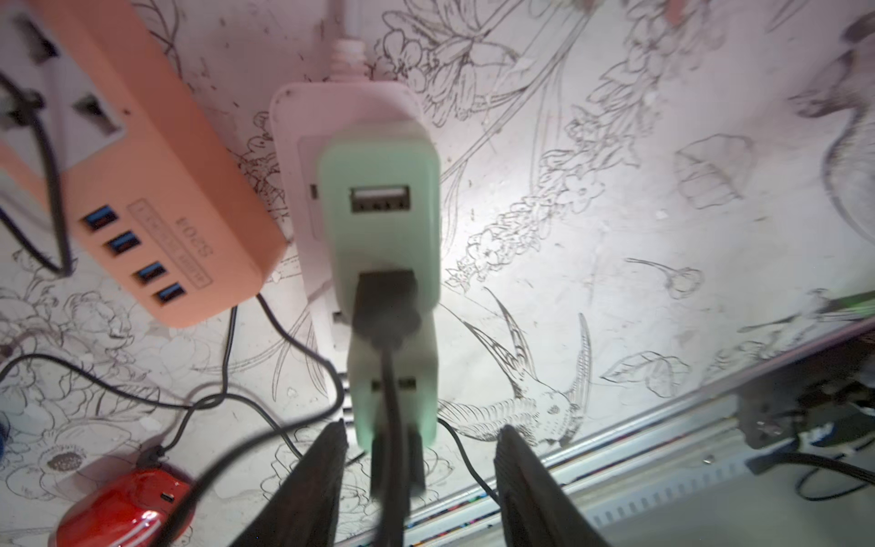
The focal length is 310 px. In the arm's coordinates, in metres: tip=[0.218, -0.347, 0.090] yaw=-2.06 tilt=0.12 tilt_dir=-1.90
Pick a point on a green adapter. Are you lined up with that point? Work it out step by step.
Green adapter: pixel (379, 180)
Where the gripper would land: (423, 441)
Offset right in the picture ≈ -0.008 m
Offset up in the picture ≈ 0.075 m
Picture right, in the arm's axes = (cos(yaw), sin(yaw)) = (cos(-2.06), sin(-2.06)) = (-0.470, -0.883)
Picture up, in the arm's axes = (-sin(yaw), cos(yaw)) = (0.883, -0.470)
Move = offset right × picture right + offset up × picture up = -0.008 × (-0.470, -0.883) + 0.075 × (0.883, -0.470) = (0.070, -0.028) m
New position = tip + move = (0.218, -0.347) + (0.070, -0.028) = (0.288, -0.375) m
Length of the move = √(0.070² + (-0.028)²) = 0.075 m
Lined up (within 0.02 m)? 0.075 ≥ 0.02, so no
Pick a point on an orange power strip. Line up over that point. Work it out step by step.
Orange power strip: pixel (156, 180)
Where the gripper would land: (423, 441)
Offset right in the picture ≈ -0.081 m
Offset up in the picture ≈ 0.068 m
Picture right, in the arm's axes = (cos(yaw), sin(yaw)) = (cos(-2.06), sin(-2.06)) = (-0.470, -0.883)
Picture up, in the arm's axes = (-sin(yaw), cos(yaw)) = (0.883, -0.470)
Move = offset right × picture right + offset up × picture up = -0.081 × (-0.470, -0.883) + 0.068 × (0.883, -0.470) = (0.098, 0.040) m
New position = tip + move = (0.218, -0.347) + (0.098, 0.040) = (0.316, -0.307) m
Length of the move = √(0.098² + 0.040²) = 0.106 m
Lined up to begin with (within 0.02 m)? 0.106 ≥ 0.02, so no
